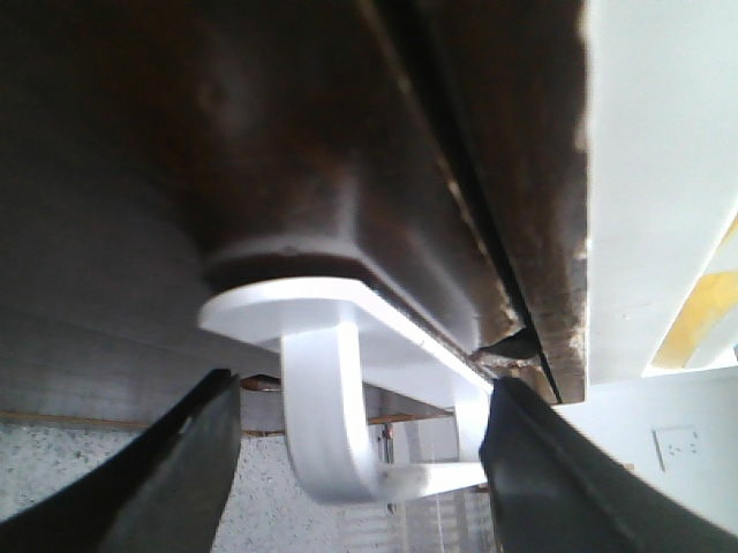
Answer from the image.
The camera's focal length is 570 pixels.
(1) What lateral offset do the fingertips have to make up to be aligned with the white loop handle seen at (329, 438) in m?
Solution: Left by 0.007 m
